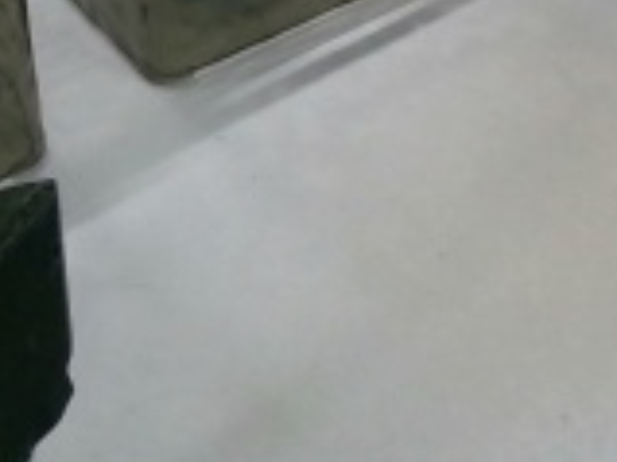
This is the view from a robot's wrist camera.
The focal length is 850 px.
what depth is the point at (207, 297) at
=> Approximately 9.1in.
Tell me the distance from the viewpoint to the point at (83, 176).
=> It's about 9.9in away.
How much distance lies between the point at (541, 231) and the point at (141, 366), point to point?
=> That's roughly 5.0in.
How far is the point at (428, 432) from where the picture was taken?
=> Looks like 8.4in.
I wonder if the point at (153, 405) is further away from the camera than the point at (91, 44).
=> no
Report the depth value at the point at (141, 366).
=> That's 8.5in.
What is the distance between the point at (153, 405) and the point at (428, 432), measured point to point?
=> Looks like 2.7in.
